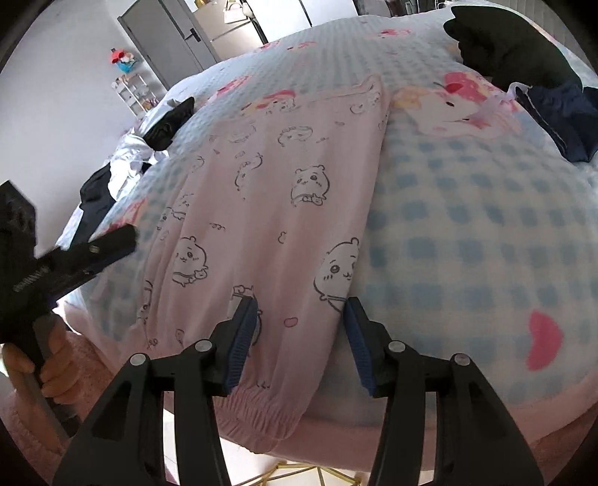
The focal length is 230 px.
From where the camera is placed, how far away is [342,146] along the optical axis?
18.6 cm

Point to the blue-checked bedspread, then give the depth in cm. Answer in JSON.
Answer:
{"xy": [467, 232], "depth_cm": 11.4}

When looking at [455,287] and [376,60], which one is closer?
[455,287]

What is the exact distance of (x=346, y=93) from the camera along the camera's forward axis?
245 millimetres

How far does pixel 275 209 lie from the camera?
17.4 cm

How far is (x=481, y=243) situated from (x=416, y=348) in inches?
2.91

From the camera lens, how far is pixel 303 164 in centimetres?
18.9

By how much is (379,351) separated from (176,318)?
0.143 m

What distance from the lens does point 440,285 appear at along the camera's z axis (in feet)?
0.352

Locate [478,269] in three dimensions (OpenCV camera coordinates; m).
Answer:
(0.103, 0.014, 0.101)

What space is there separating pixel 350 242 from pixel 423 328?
0.065m

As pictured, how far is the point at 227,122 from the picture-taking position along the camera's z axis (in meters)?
0.319

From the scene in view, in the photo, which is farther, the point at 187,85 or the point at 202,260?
the point at 187,85

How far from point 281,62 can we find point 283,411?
2.592 ft

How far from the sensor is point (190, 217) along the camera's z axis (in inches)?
7.95

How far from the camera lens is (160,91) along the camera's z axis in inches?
75.64

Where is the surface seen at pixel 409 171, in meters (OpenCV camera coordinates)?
(0.085, -0.056, 0.155)

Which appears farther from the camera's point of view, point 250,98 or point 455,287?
point 250,98
